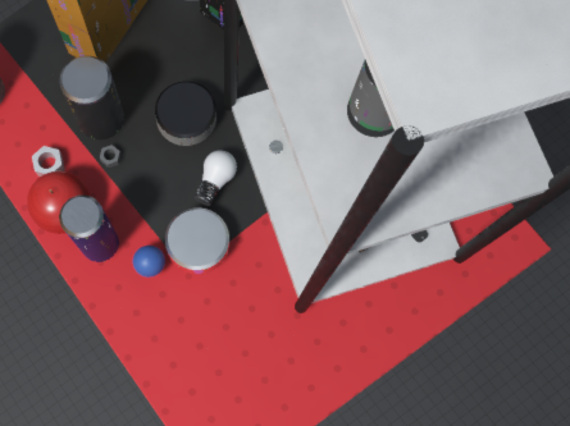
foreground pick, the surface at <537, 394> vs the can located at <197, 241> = the can located at <197, 241>
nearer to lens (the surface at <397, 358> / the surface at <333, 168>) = the surface at <333, 168>
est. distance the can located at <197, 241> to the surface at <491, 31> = 21.5 inches
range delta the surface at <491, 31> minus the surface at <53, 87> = -22.1 inches
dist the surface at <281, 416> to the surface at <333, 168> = 14.4 inches
